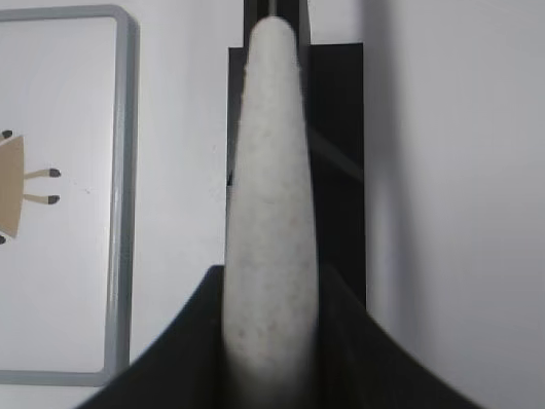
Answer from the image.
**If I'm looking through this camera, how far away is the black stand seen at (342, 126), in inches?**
Its depth is about 11.1 in.

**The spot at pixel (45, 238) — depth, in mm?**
I'd say 294 mm.

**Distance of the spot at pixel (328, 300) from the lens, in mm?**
It's roughly 101 mm from the lens.

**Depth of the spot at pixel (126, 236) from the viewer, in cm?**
Maybe 29.3 cm.

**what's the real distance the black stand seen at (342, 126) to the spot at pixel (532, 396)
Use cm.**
Straight line: 17.4 cm.

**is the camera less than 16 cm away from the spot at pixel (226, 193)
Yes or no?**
no

